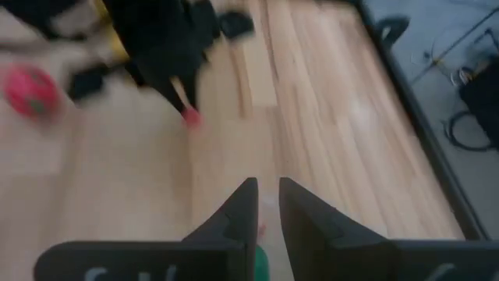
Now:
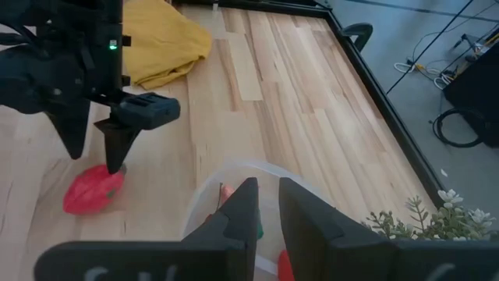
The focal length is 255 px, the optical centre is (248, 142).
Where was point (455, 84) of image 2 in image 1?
[474, 84]
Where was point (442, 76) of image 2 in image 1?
[460, 72]
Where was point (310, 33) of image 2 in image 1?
[336, 23]
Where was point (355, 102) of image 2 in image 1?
[384, 113]
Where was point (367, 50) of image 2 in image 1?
hidden
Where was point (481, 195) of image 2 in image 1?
[486, 202]
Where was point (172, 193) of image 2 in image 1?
[161, 226]
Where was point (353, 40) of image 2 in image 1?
[385, 34]
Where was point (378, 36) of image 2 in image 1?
hidden
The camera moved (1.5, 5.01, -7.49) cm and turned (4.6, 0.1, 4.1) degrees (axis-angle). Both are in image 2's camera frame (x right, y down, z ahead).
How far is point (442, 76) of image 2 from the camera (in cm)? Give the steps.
In image 1: (460, 72)
Lens distortion: small
Corrected for the turn = (460, 72) rotated by (-4.6, -0.1, -4.1) degrees = (450, 79)
Shift in x = 450 - 442 = 8 px, too small to triangulate
Depth: about 233.0 cm
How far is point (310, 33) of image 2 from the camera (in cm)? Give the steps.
In image 1: (336, 23)
Lens distortion: small
Corrected for the turn = (336, 23) rotated by (-4.6, -0.1, -4.1) degrees = (325, 41)
Shift in x = 325 - 310 = 15 px
Pixels from centre = 325 - 248 = 77 px
Depth = (focal length * move right - pixels from centre * move ahead) / shift = (255 * 1.5 - 77 * (-7.49)) / 15 = (382.5 - (-576.73)) / 15 = 959.23 / 15 = 63.9 cm
